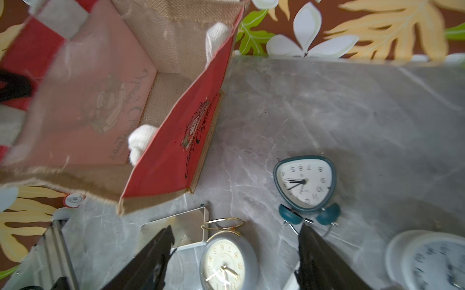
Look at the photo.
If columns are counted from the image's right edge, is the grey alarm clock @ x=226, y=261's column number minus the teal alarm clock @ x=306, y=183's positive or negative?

positive

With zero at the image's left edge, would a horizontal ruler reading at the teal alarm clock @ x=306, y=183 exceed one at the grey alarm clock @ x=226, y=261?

yes

